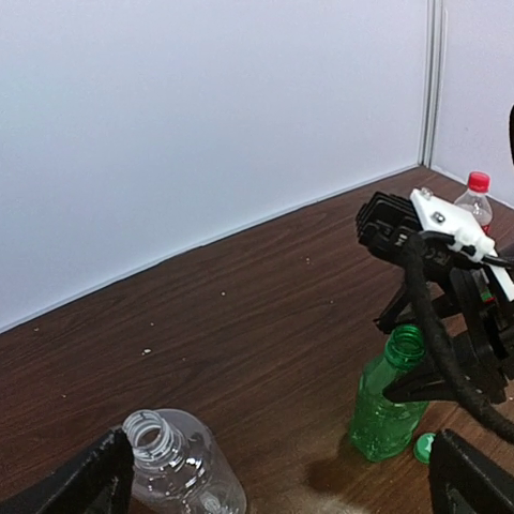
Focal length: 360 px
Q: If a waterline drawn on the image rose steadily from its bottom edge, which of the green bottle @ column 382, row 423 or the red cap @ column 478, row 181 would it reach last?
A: The red cap.
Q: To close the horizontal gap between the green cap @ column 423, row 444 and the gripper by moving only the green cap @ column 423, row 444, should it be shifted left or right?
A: Left.
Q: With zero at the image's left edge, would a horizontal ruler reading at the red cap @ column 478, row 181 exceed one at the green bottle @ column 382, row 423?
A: Yes.
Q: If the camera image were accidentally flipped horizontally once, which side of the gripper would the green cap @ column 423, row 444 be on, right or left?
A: Left.
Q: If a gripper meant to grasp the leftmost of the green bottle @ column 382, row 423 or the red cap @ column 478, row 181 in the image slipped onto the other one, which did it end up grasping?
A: The red cap.
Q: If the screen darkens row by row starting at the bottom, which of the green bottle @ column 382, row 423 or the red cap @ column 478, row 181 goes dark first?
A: The green bottle.
